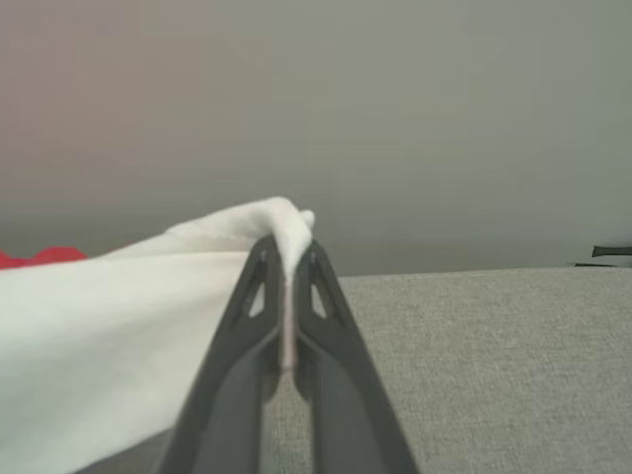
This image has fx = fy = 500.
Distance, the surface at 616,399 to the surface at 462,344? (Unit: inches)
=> About 2.9 in
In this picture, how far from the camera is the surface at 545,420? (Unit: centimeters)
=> About 24.3 cm
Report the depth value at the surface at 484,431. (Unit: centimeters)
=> About 23.7 cm
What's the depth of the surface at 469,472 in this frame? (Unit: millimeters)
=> About 223 mm
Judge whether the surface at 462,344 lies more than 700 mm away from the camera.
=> No
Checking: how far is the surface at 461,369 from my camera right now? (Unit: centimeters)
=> About 26.0 cm
